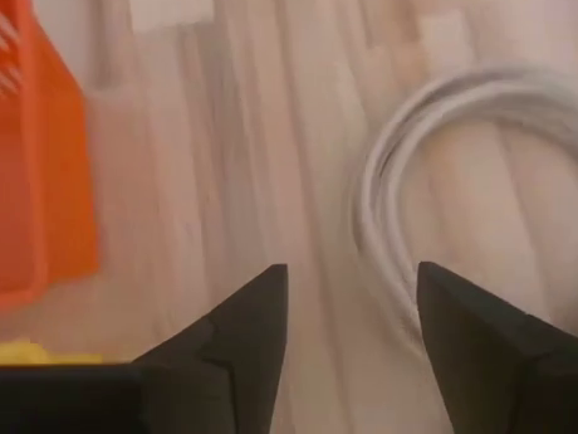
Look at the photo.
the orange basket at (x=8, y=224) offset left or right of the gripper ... Left by 14.9 centimetres
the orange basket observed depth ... 18.0 centimetres
